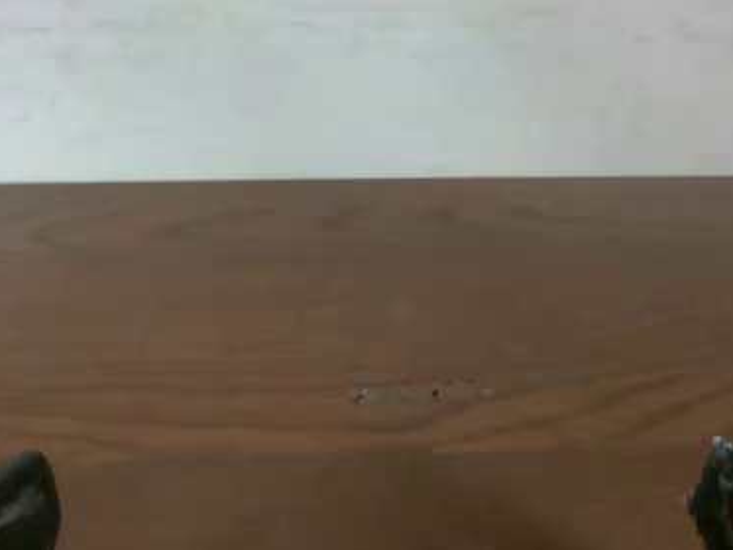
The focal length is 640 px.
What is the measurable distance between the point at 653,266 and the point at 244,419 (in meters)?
0.330

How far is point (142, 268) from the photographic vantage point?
1.548 ft

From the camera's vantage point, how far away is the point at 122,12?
528 mm

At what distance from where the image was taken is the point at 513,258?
0.494m

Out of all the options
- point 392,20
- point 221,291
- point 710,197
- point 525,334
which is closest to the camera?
point 525,334

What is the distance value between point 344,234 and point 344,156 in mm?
110

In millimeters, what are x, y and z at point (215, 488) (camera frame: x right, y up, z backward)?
(-72, -102, -302)

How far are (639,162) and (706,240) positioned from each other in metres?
0.122

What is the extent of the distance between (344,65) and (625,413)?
1.210 ft

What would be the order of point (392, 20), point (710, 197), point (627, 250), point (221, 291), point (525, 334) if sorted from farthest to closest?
point (710, 197), point (392, 20), point (627, 250), point (221, 291), point (525, 334)

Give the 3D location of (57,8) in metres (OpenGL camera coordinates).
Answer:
(-0.254, 0.220, -0.524)

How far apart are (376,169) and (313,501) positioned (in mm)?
375

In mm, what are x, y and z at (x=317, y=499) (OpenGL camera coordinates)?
(-23, -105, -297)

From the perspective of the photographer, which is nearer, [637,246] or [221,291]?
[221,291]

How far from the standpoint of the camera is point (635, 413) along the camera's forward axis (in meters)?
0.349

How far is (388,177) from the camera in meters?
0.612

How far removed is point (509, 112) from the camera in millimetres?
585

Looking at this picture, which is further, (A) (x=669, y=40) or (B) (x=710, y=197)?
(B) (x=710, y=197)

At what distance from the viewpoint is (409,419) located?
0.343 m

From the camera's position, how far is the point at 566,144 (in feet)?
1.977

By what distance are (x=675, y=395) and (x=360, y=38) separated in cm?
37.4

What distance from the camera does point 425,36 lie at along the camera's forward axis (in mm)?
548

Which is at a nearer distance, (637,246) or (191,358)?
(191,358)
